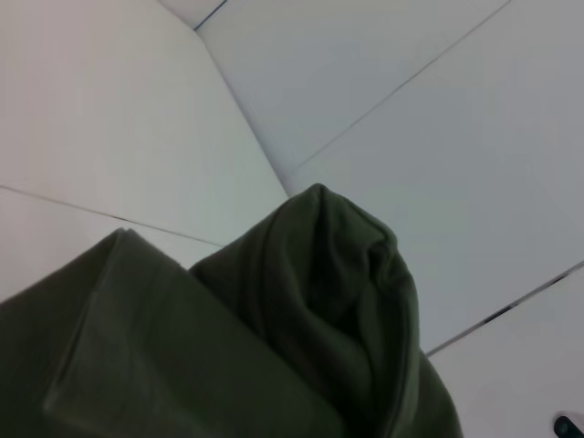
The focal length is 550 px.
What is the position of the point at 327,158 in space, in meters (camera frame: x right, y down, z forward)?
(0.070, -0.109, 0.936)

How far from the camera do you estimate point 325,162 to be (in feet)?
3.073

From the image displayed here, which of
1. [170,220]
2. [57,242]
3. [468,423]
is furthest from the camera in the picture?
[468,423]

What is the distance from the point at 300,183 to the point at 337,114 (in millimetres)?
132

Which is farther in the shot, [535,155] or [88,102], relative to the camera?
[535,155]

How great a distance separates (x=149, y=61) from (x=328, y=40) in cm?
33.3

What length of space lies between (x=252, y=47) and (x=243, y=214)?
0.441 metres

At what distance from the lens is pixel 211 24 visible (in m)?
1.090

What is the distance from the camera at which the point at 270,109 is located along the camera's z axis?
39.51 inches

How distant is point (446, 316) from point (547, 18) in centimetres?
45.2

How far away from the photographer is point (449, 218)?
0.826m

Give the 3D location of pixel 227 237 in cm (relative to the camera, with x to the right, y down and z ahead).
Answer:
(-6.7, 1.8, 64.6)

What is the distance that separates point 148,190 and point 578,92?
0.599 metres

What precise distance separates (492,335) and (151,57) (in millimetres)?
620

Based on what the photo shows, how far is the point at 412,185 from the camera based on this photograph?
860 mm

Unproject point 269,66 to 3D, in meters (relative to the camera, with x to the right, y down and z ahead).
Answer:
(-0.029, -0.286, 1.017)

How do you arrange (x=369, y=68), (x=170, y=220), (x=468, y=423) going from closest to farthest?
(x=170, y=220) → (x=468, y=423) → (x=369, y=68)

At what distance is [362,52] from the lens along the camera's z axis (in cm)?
93.4

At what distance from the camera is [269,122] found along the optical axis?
3.284 feet

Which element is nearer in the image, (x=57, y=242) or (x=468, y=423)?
(x=57, y=242)

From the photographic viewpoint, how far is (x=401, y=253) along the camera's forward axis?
33.44 inches

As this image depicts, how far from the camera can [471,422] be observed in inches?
30.28

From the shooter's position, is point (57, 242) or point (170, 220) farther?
point (170, 220)
